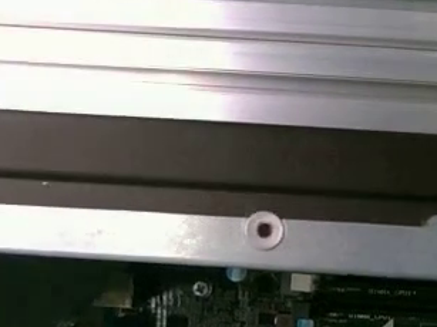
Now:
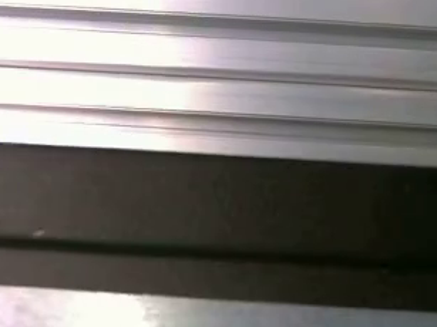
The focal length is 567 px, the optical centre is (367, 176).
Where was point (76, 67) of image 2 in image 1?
[236, 35]
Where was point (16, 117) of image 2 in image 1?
[183, 82]
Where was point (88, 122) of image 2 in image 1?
[250, 87]
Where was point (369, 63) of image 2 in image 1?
out of view
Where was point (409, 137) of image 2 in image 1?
out of view
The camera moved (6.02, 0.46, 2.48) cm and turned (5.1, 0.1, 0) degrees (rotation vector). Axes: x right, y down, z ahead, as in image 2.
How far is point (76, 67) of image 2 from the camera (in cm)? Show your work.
Same point in image 1: (236, 35)
Lens distortion: small
Corrected for the turn = (236, 35) rotated by (-5.1, -0.1, 0) degrees = (237, 88)
Shift in x = 237 - 76 = 161 px
Pixels from centre = 237 - 367 = -130 px
Depth = (focal length × move right - pixels from centre × move ahead) / shift = (567 × 6.02 - (-130) × 2.48) / 161 = (3413.34 - (-322.4)) / 161 = 3735.74 / 161 = 23.2 cm
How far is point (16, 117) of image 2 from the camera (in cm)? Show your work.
Same point in image 1: (183, 82)
Lens distortion: too large to triangulate
Depth by eye ≈ 22.6 cm
